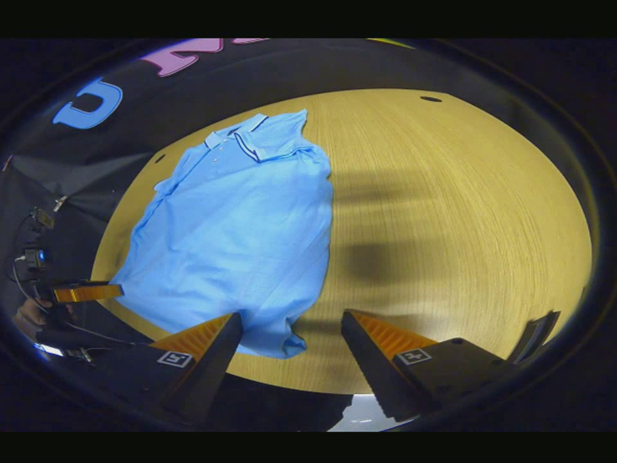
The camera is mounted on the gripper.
(1) distance camera point (189, 117)
Report lengths in cm.
Solution: Estimated at 48.1 centimeters.
(2) Range to point (411, 335), in cm?
Solution: 9.1 centimeters from the camera.
(3) What distance separates point (308, 245) from the camera, in cm?
Solution: That's 19.5 centimeters.
